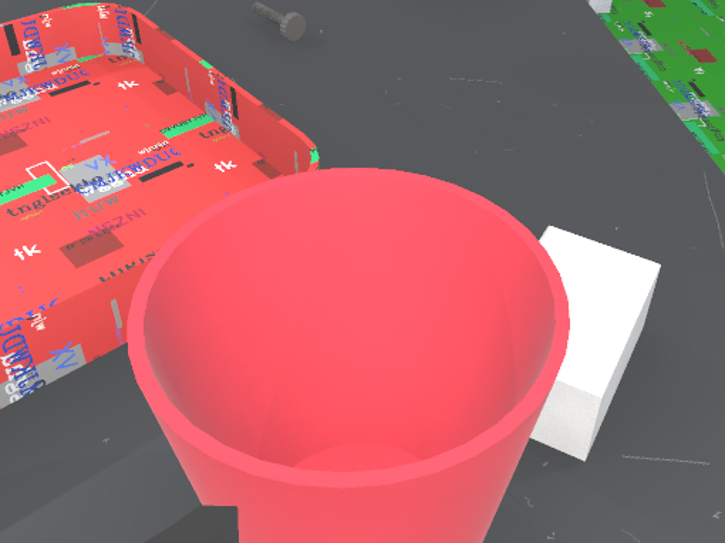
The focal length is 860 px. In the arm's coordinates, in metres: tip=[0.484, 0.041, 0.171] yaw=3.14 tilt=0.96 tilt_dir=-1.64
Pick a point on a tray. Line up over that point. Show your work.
Tray: at (31, 205)
Spot straight below the gripper: below the image
Error right in the image ≈ -0.179 m
Error up in the image ≈ 0.178 m
Image right, in the arm's axes = (cos(yaw), sin(yaw)) = (cos(3.14), sin(3.14)) = (-1.000, 0.002)
Image up, in the arm's axes = (-sin(yaw), cos(yaw)) = (-0.002, -1.000)
Move = error right × image right + error up × image up = -0.179 × (-1.000, 0.002) + 0.178 × (-0.002, -1.000) = (0.179, -0.178) m
Goal = tip + move = (0.484, 0.041) + (0.179, -0.178) = (0.663, -0.137) m
Length of the move = √(0.179² + (-0.178)²) = 0.252 m
Lined up to begin with (within 0.02 m)? 0.252 ≥ 0.02, so no
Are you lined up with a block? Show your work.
Block: at (594, 336)
Spot straight below the gripper: below the image
Error right in the image ≈ 0.026 m
Error up in the image ≈ 0.102 m
Image right, in the arm's axes = (cos(yaw), sin(yaw)) = (cos(3.14), sin(3.14)) = (-1.000, 0.002)
Image up, in the arm's axes = (-sin(yaw), cos(yaw)) = (-0.002, -1.000)
Move = error right × image right + error up × image up = 0.026 × (-1.000, 0.002) + 0.102 × (-0.002, -1.000) = (-0.026, -0.102) m
Goal = tip + move = (0.484, 0.041) + (-0.026, -0.102) = (0.458, -0.061) m
Length of the move = √((-0.026)² + (-0.102)²) = 0.105 m
Lined up (within 0.02 m)? 0.105 ≥ 0.02, so no
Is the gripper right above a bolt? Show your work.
Bolt: at (286, 24)
Spot straight below the gripper: below the image
Error right in the image ≈ -0.109 m
Error up in the image ≈ 0.322 m
Image right, in the arm's axes = (cos(yaw), sin(yaw)) = (cos(3.14), sin(3.14)) = (-1.000, 0.002)
Image up, in the arm's axes = (-sin(yaw), cos(yaw)) = (-0.002, -1.000)
Move = error right × image right + error up × image up = -0.109 × (-1.000, 0.002) + 0.322 × (-0.002, -1.000) = (0.108, -0.322) m
Goal = tip + move = (0.484, 0.041) + (0.108, -0.322) = (0.592, -0.281) m
Length of the move = √(0.108² + (-0.322)²) = 0.340 m
Lined up (within 0.02 m)? 0.340 ≥ 0.02, so no
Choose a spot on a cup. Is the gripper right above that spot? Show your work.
Cup: at (350, 356)
Spot straight below the gripper: below the image
Error right in the image ≈ -0.044 m
Error up in the image ≈ 0.084 m
Image right, in the arm's axes = (cos(yaw), sin(yaw)) = (cos(3.14), sin(3.14)) = (-1.000, 0.002)
Image up, in the arm's axes = (-sin(yaw), cos(yaw)) = (-0.002, -1.000)
Move = error right × image right + error up × image up = -0.044 × (-1.000, 0.002) + 0.084 × (-0.002, -1.000) = (0.044, -0.084) m
Goal = tip + move = (0.484, 0.041) + (0.044, -0.084) = (0.528, -0.043) m
Length of the move = √(0.044² + (-0.084)²) = 0.095 m
Lined up (within 0.02 m)? 0.095 ≥ 0.02, so no
